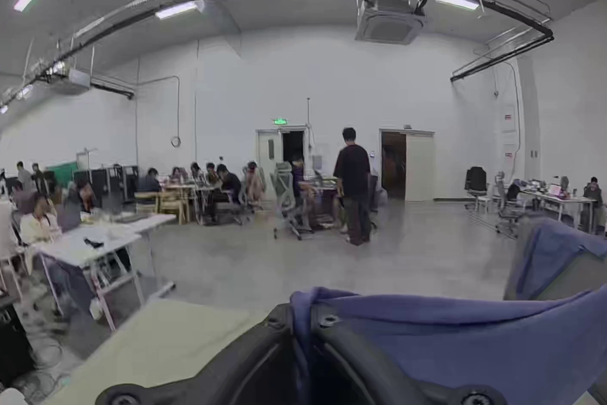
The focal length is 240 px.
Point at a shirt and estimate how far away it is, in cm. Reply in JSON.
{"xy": [352, 168], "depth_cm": 327.9}
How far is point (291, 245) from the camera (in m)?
3.529
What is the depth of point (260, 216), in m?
5.312
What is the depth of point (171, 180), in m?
5.440
